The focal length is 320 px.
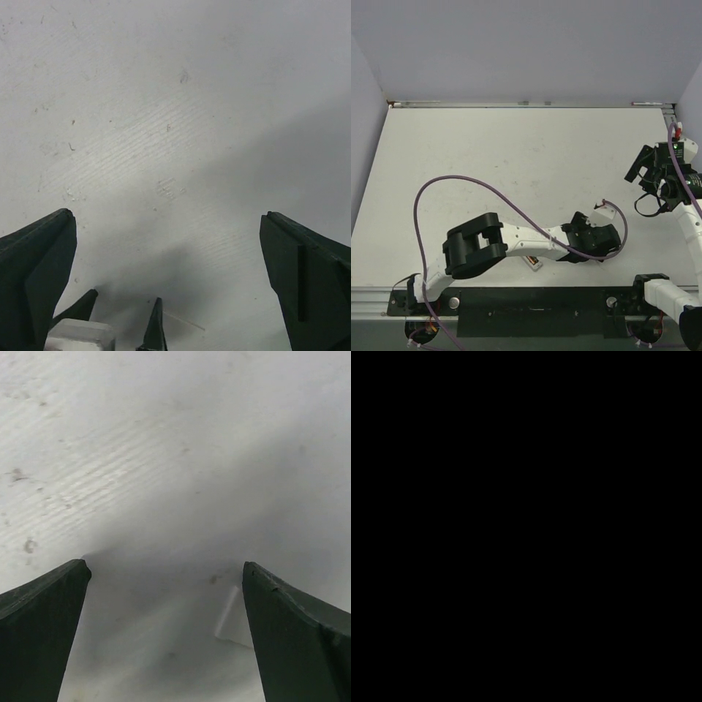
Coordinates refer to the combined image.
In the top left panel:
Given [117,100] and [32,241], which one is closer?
[32,241]

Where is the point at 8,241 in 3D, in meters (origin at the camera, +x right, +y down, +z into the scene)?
(-0.053, 0.021, 0.099)

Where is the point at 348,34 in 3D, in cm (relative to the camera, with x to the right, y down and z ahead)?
(16.6, -13.5, 30.2)

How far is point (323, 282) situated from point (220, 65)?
10.71 inches

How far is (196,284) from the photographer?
35.5 cm

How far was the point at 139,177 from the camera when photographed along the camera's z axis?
348 mm

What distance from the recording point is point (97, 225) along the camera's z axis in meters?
0.363

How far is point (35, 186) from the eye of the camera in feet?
1.204

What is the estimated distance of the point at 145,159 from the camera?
1.132 feet

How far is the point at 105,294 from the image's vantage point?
0.372 metres

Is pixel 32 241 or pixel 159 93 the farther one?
pixel 159 93

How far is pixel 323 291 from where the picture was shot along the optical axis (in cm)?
8.9

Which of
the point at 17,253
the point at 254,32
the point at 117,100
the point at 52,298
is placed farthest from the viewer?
the point at 117,100

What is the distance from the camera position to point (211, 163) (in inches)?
13.22

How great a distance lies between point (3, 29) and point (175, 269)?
12.98 inches

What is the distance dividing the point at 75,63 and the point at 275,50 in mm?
209

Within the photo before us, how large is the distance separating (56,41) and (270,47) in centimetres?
22.6
